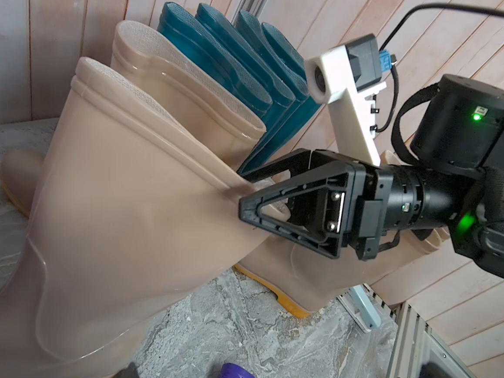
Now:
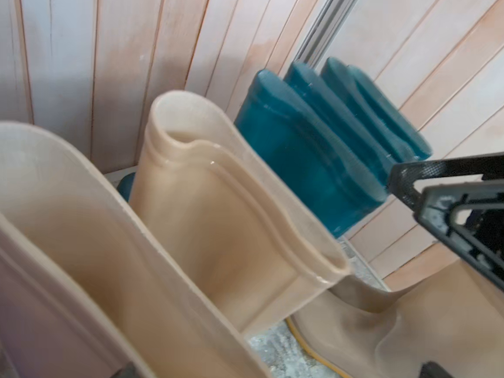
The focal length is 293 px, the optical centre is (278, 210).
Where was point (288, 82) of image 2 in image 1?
[196, 18]
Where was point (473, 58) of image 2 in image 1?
[372, 25]
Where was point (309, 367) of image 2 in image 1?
[239, 280]
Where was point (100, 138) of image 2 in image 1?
[40, 80]
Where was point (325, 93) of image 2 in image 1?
[230, 31]
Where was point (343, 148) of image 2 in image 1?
[239, 67]
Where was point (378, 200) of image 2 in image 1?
[266, 102]
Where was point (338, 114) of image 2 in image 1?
[239, 46]
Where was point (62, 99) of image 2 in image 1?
[0, 34]
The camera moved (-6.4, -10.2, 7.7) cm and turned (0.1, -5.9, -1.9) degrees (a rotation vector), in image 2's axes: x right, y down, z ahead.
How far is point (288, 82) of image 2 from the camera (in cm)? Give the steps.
Match in image 1: (196, 18)
Lens distortion: small, but non-square pixels can throw off triangulation
Depth by eye ≈ 29.3 cm
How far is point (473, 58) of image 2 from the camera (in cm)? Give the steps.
Match in image 1: (372, 25)
Lens distortion: small, but non-square pixels can throw off triangulation
Depth by eye ≈ 47.7 cm
